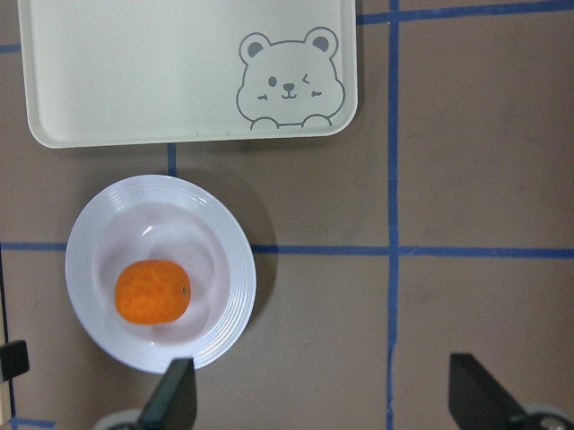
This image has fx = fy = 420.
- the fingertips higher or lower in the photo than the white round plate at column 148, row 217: lower
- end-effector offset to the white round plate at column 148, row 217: 6.7 inches left, 1.0 inches up, 12.1 inches forward
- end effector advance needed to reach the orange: 10.0 inches
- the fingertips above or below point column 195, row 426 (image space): above
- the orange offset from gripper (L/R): 6.0 inches left
